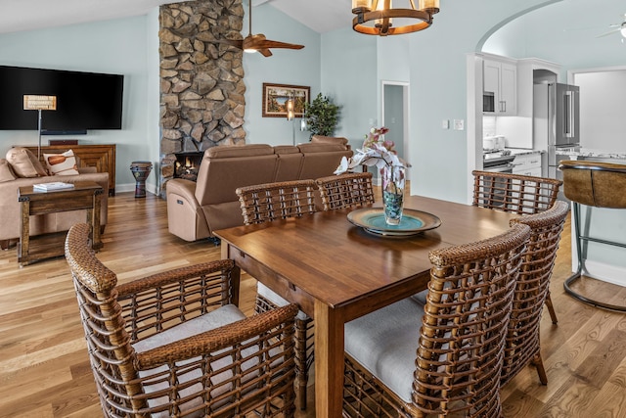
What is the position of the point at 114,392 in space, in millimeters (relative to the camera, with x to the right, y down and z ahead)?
(-488, 450, 1018)

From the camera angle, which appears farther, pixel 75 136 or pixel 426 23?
pixel 75 136

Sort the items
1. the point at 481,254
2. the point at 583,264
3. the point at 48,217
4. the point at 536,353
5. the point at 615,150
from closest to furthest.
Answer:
1. the point at 481,254
2. the point at 536,353
3. the point at 583,264
4. the point at 48,217
5. the point at 615,150

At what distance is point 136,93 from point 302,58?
135 inches

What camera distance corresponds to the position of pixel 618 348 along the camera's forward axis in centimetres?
221

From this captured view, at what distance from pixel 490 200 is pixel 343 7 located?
19.9ft

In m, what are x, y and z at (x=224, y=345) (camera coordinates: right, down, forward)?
(-0.23, 0.36, 1.08)

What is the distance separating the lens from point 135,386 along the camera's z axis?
3.24ft

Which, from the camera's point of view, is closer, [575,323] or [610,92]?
[575,323]

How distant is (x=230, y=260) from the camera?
67.8 inches

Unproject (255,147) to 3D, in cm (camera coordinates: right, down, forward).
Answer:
(-54, -58, 389)

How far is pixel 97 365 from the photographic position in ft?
3.48

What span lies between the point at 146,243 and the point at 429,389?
378 cm

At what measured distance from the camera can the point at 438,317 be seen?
3.42ft

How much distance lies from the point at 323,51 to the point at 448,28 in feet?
15.2

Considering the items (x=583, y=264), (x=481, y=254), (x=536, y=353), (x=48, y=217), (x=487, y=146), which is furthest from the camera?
(x=487, y=146)

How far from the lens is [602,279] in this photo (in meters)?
3.14

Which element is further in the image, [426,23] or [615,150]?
[615,150]

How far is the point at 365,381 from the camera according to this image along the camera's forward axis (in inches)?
54.6

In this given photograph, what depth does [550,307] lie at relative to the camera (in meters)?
2.41

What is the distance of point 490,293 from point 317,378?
56 cm

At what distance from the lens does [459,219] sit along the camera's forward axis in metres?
2.03

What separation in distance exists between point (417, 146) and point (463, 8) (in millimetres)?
1596
